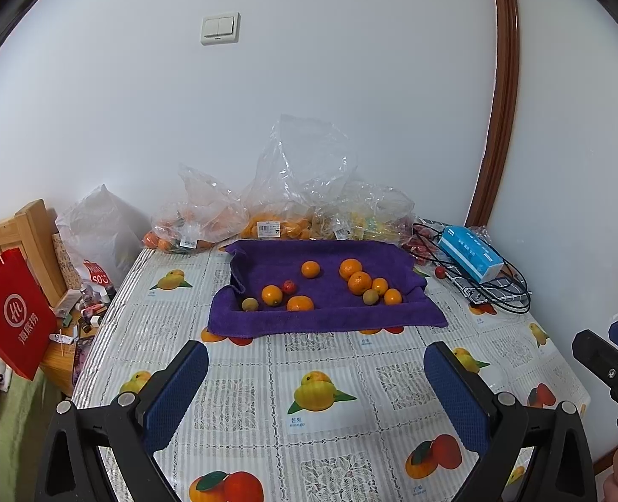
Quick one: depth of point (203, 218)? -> 0.496 m
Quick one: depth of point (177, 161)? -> 0.588 m
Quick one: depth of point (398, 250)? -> 0.555 m
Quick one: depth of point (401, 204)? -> 0.484 m
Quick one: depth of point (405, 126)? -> 0.609 m
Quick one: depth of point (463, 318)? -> 0.423 m
